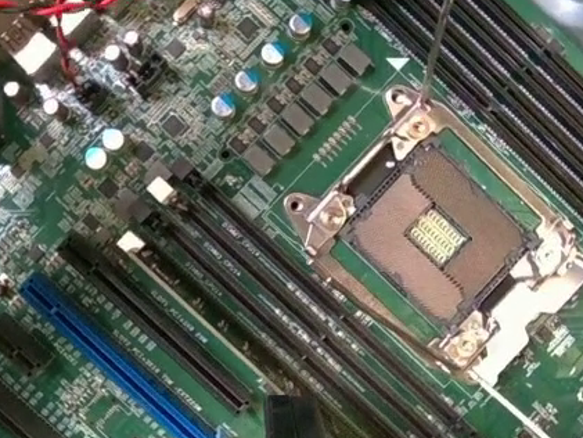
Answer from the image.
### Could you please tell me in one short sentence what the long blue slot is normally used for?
It is normally used for plugging in an expansion card.

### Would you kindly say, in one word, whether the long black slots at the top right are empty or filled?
Empty

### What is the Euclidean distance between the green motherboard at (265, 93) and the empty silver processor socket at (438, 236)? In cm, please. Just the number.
9

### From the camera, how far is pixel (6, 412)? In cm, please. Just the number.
19

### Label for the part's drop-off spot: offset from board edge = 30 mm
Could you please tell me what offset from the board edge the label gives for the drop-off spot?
The label gives an offset of 30 mm.

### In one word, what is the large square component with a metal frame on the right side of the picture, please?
Socket

